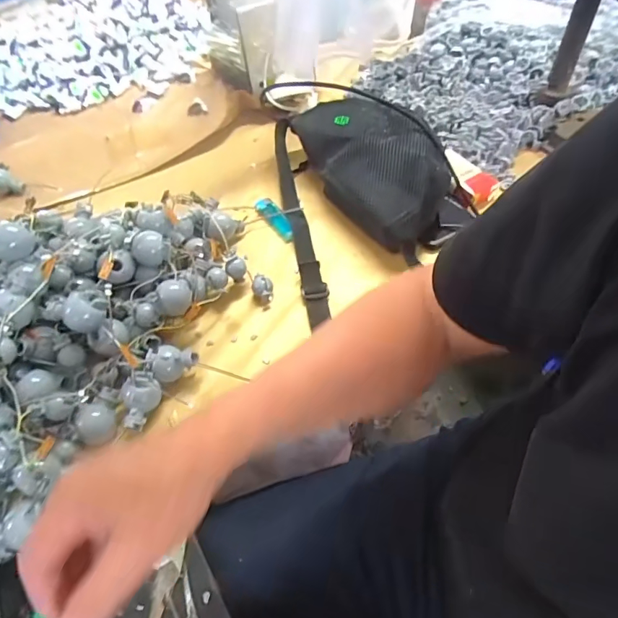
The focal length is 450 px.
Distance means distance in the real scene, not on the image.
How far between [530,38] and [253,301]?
0.640m

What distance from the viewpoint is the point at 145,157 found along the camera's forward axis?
68.1 cm

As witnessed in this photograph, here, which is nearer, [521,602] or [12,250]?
[521,602]

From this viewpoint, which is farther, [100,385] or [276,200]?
[276,200]

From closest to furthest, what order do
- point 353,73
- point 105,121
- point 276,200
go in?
1. point 276,200
2. point 105,121
3. point 353,73

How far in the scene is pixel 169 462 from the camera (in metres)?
0.269

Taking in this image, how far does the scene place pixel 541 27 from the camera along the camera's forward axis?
733 mm

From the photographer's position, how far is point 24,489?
365 millimetres

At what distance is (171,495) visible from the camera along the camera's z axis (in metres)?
0.260

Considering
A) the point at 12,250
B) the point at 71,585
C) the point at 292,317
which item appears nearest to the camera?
the point at 71,585

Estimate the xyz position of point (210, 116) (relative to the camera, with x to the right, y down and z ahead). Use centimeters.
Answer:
(-16.0, -31.2, 72.6)

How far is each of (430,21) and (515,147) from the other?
343 millimetres

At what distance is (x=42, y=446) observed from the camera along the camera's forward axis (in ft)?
1.250

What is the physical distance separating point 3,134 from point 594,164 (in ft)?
2.912

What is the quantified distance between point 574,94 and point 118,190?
68.4 cm

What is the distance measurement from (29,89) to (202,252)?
1.834ft

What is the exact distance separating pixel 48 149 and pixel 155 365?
18.73 inches

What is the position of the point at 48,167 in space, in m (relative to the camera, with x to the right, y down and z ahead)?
(-0.402, -0.219, 0.689)

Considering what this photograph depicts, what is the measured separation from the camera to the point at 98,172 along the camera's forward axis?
668 mm

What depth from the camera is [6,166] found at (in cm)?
68.1

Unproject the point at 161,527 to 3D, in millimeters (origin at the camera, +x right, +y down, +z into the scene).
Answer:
(-82, 122, 250)

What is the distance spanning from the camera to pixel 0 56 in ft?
2.643

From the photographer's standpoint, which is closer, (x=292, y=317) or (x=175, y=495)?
(x=175, y=495)
